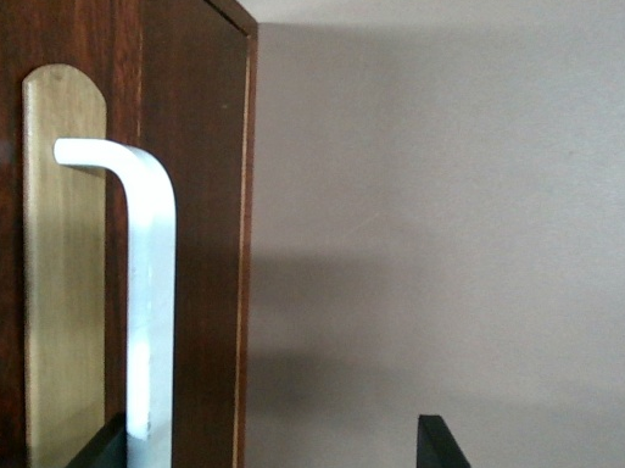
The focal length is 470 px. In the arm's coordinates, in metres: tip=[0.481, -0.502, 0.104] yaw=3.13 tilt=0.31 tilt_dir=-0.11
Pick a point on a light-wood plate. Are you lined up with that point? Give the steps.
Light-wood plate: pixel (63, 267)
Going straight down, the gripper lands at: (351, 356)
Error right in the image ~ -0.053 m
Error up in the image ~ 0.063 m
Image right, in the arm's axes = (cos(yaw), sin(yaw)) = (cos(3.13), sin(3.13)) = (-1.000, 0.012)
Image up, in the arm's axes = (-sin(yaw), cos(yaw)) = (-0.012, -1.000)
Move = error right * image right + error up * image up = -0.053 * (-1.000, 0.012) + 0.063 * (-0.012, -1.000) = (0.052, -0.064) m
New position = tip + move = (0.481, -0.502) + (0.052, -0.064) = (0.533, -0.566) m
Length of the move = sqrt(0.052**2 + (-0.064)**2) = 0.082 m
Lined up (within 0.02 m)? 0.082 >= 0.02, so no
